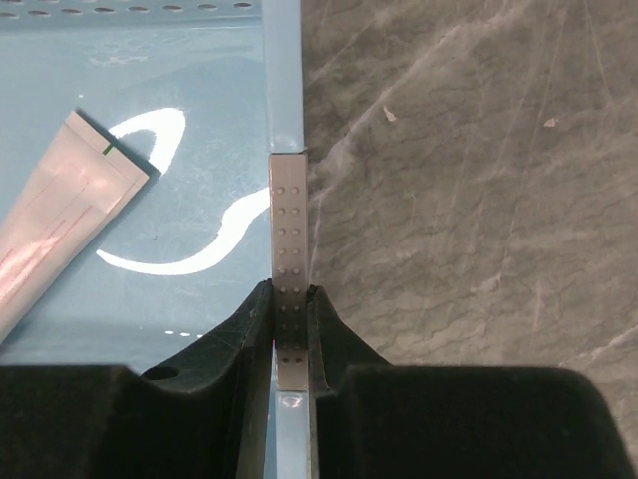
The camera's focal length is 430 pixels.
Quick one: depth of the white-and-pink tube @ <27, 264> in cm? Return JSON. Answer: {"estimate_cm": 21}
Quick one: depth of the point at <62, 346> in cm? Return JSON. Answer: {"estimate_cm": 24}
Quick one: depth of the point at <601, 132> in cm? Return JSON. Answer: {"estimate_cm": 21}
